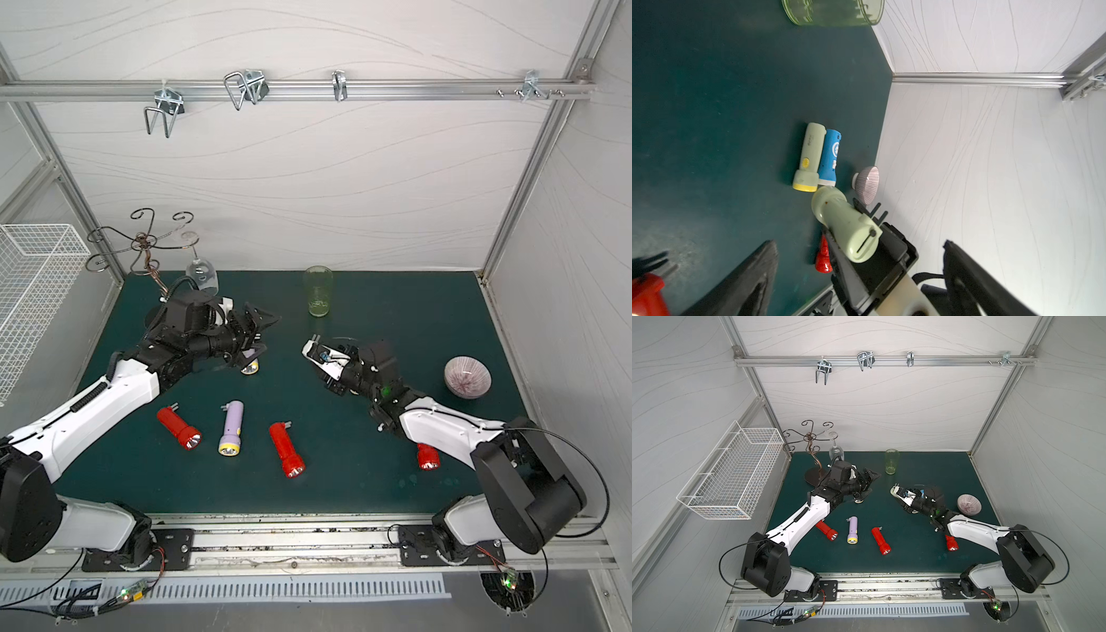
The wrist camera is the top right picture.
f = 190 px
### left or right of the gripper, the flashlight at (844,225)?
Left

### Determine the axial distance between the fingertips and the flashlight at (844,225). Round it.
8 cm

